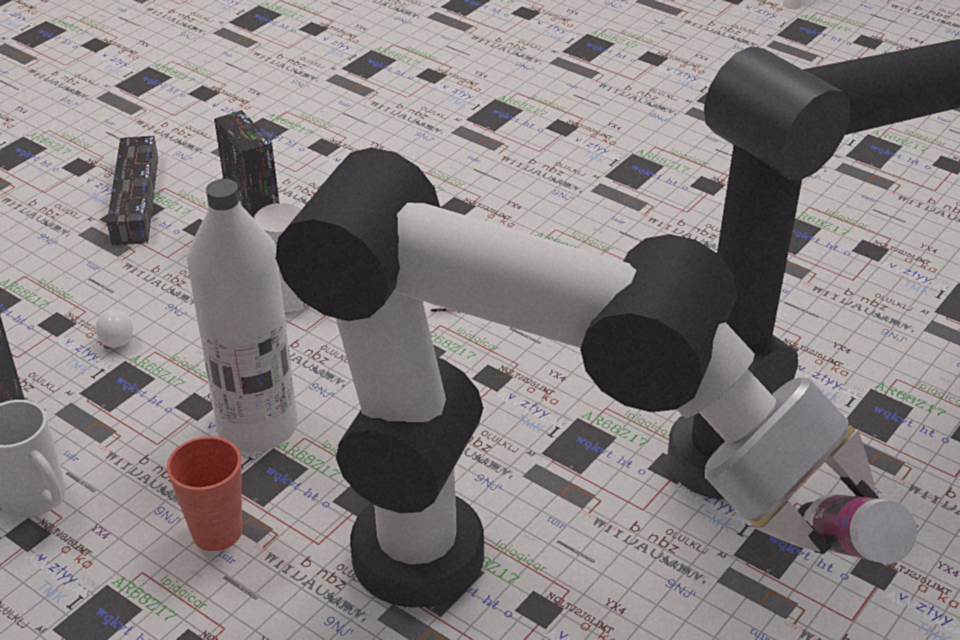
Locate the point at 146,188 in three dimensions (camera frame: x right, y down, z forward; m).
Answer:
(-0.425, -0.168, 1.878)

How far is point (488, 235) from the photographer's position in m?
1.178

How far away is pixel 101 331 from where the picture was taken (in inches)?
65.87

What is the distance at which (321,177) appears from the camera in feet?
6.419

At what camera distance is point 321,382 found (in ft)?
5.413

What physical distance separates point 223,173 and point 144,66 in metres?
0.461

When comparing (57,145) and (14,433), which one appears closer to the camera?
(14,433)

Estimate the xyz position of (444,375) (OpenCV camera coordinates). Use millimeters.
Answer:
(-32, 50, 1334)

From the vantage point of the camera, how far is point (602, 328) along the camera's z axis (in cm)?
114.7

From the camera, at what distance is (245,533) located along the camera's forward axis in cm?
148.0

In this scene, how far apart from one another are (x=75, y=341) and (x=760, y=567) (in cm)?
81.9

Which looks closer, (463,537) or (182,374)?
(463,537)

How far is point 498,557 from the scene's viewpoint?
1452 millimetres

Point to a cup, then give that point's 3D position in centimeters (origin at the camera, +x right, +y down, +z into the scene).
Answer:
(213, 503), at (-25.5, 17.5, 140.9)

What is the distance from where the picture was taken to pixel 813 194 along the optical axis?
1.914m

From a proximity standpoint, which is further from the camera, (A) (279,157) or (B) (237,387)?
(A) (279,157)

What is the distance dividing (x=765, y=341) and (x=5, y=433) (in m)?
0.768

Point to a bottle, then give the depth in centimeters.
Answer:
(863,526), 112.9 centimeters

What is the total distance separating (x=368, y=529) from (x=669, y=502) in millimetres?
311
